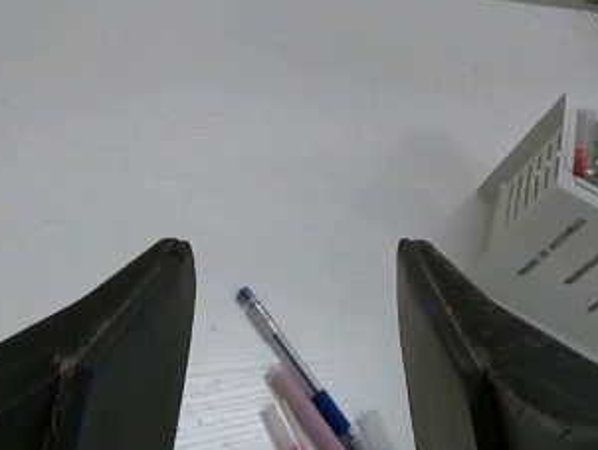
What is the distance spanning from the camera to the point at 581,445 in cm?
4.5

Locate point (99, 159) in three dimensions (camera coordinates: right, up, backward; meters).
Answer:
(-0.137, 0.046, -0.538)

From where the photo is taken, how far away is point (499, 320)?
100 mm

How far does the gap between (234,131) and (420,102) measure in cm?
19.9

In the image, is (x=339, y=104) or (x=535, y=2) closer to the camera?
(x=339, y=104)

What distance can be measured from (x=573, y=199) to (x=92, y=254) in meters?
0.316

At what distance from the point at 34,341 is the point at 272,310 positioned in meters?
0.431

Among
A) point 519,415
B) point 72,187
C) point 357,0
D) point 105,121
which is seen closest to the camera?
point 519,415

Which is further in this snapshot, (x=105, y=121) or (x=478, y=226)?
(x=478, y=226)

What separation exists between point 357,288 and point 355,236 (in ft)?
0.149

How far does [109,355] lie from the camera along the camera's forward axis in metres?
0.092

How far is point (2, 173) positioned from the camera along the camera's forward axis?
1.653ft

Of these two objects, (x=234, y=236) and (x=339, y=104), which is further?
(x=339, y=104)

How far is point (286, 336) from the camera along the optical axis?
1.698ft

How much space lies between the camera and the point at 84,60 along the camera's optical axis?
1.915 ft

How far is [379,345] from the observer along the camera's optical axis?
0.539 meters

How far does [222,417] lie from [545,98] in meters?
0.506

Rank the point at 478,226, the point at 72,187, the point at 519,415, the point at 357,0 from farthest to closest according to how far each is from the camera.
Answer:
the point at 357,0
the point at 478,226
the point at 72,187
the point at 519,415

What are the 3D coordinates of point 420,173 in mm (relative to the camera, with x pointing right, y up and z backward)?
(103, 44, -653)

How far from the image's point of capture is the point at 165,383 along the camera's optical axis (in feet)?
0.405

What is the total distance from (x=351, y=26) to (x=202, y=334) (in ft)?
1.214

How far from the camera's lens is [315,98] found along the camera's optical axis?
0.658 metres

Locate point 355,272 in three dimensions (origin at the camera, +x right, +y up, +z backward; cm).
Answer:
(4.1, -3.4, -56.8)
